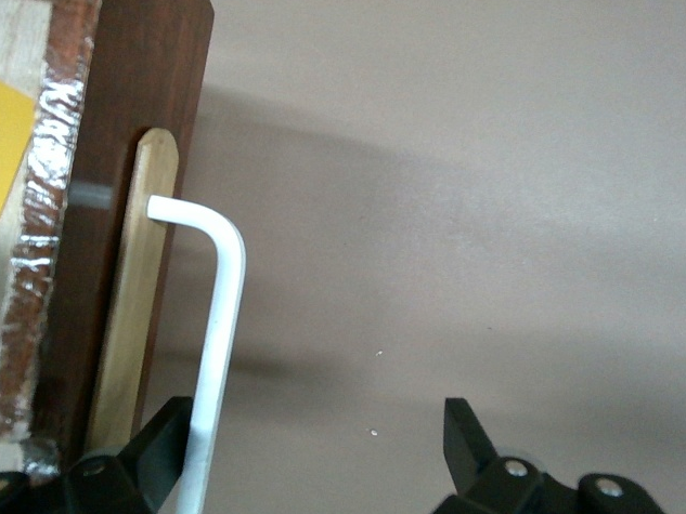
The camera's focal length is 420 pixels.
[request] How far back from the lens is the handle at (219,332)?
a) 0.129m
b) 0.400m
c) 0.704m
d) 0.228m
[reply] a
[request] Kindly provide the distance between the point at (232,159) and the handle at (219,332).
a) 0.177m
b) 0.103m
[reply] a
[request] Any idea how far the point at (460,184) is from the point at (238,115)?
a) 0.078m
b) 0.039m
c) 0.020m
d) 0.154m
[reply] d
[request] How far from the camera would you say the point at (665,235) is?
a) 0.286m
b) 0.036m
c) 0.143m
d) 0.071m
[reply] a
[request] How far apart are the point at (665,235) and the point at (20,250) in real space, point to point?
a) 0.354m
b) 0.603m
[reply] a
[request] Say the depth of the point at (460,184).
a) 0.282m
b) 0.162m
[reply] a
